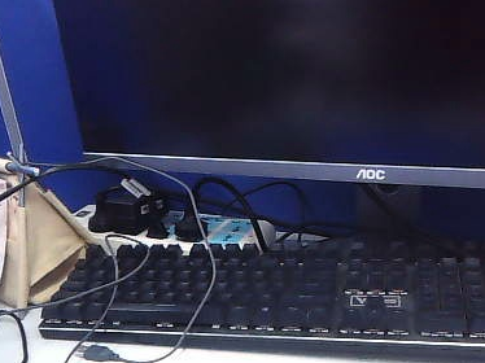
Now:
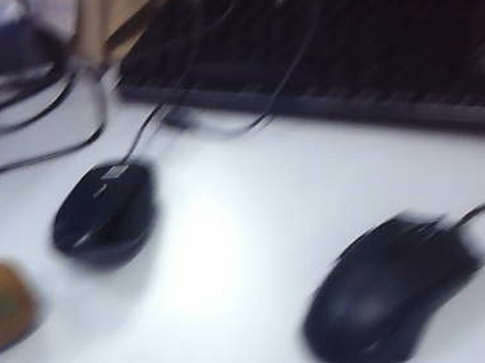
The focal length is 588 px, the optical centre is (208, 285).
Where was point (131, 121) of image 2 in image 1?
[54, 355]
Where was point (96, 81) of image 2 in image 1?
[17, 322]
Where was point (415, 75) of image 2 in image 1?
[300, 313]
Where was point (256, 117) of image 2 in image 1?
[170, 348]
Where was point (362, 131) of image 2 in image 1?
[263, 358]
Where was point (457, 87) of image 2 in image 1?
[334, 322]
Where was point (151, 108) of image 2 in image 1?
[73, 344]
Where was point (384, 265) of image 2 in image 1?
out of view
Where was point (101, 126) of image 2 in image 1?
[24, 361]
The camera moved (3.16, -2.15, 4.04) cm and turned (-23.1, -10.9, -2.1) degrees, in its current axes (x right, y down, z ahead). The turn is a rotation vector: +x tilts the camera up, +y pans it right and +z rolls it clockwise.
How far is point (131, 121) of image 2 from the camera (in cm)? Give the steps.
Match in image 1: (54, 355)
Lens distortion: small
Without the rotation = (54, 355) rotated by (23.1, 10.9, 2.1) degrees = (169, 110)
Shift in x = 169 - 131 = 38 px
Pixels from centre = 169 - 208 = -39 px
Depth = (focal length * move right - pixels from centre * move ahead) / shift = (588 * 3.16 - (-39) * 4.04) / 38 = (1858.08 - (-157.56)) / 38 = 2015.64 / 38 = 53.0 cm
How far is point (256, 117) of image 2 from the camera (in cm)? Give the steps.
Match in image 1: (170, 348)
Lens distortion: small
Without the rotation = (170, 348) rotated by (23.1, 10.9, 2.1) degrees = (287, 105)
Shift in x = 287 - 256 = 31 px
Pixels from centre = 287 - 208 = 79 px
Depth = (focal length * move right - pixels from centre * move ahead) / shift = (588 * 3.16 - 79 * 4.04) / 31 = (1858.08 - 319.16) / 31 = 1538.92 / 31 = 49.6 cm
